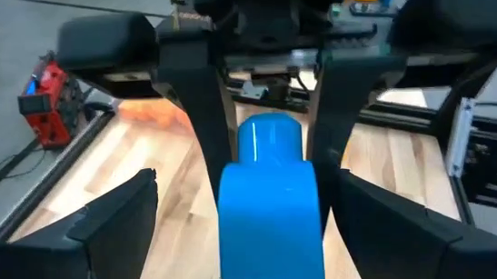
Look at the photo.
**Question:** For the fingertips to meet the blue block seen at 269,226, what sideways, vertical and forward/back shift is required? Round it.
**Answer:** right 1 cm, down 0 cm, back 2 cm

